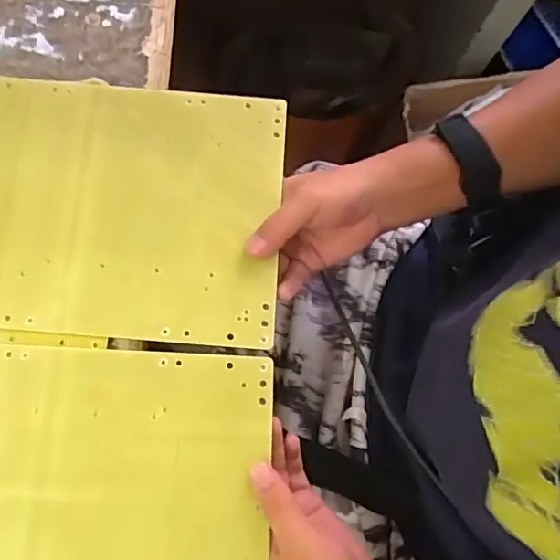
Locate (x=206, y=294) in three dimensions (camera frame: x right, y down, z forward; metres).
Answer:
(-0.053, 0.011, 0.374)

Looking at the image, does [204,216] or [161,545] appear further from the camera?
[204,216]

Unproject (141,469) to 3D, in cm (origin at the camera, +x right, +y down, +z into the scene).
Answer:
(-9.2, 12.5, 33.8)

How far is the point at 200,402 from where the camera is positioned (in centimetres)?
35.5

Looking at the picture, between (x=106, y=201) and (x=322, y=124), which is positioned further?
(x=322, y=124)

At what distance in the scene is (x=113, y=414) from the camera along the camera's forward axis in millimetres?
342

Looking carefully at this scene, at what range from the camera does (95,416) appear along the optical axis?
1.113 ft

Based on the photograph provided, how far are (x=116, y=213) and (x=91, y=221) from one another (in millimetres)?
18

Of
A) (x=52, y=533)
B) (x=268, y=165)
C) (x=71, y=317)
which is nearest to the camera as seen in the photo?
(x=52, y=533)

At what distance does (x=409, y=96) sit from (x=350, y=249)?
49.7 cm

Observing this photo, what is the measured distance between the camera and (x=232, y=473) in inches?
13.68

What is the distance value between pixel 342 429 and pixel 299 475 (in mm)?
75

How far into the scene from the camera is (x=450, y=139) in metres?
0.408

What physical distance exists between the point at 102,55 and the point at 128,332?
0.230m

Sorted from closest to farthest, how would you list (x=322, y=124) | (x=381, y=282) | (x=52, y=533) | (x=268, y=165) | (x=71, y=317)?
(x=52, y=533) < (x=71, y=317) < (x=268, y=165) < (x=381, y=282) < (x=322, y=124)

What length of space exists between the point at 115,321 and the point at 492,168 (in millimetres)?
292

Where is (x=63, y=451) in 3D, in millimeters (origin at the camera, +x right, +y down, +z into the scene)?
(-142, 112, 330)

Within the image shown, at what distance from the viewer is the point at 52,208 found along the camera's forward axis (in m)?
0.366

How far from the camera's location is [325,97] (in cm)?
99.2

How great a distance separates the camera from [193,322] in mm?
367

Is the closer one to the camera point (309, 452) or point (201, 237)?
point (201, 237)

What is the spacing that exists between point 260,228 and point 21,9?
276 millimetres

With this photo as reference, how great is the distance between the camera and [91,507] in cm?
32.5
